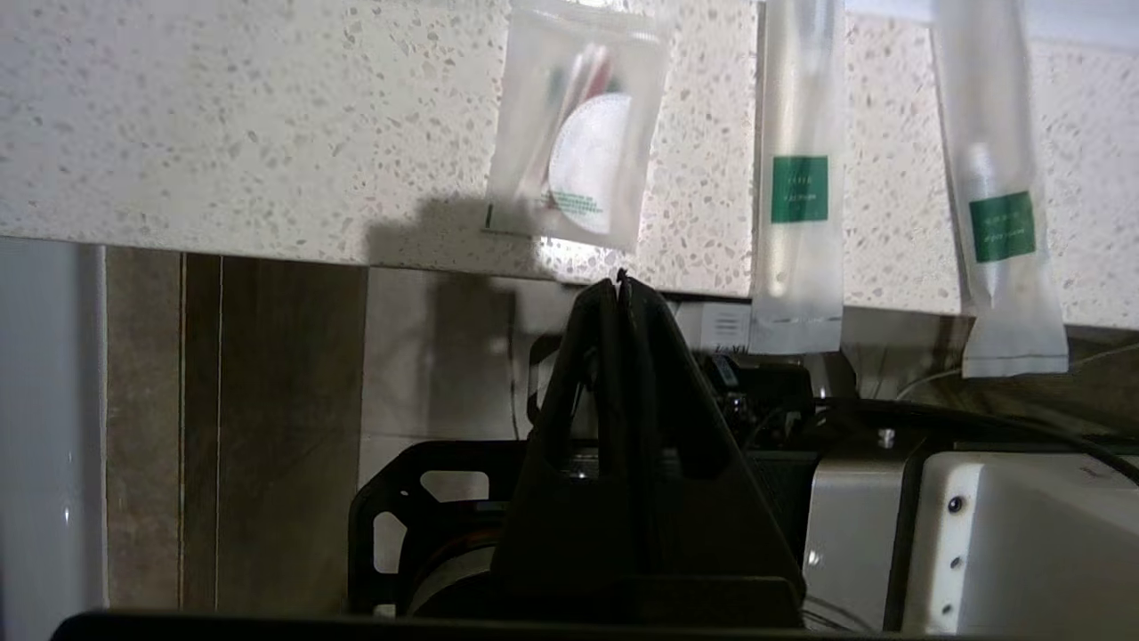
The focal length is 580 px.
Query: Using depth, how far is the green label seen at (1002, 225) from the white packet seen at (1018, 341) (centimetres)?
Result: Roughly 5.5 centimetres in a straight line.
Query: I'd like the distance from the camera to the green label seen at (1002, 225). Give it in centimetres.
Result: Around 25.3 centimetres.
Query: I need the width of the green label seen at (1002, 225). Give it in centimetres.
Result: Maybe 2.5 centimetres.
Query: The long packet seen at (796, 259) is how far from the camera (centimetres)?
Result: The depth is 25.8 centimetres.
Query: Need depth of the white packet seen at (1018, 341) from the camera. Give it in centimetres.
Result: 26.4 centimetres, roughly.
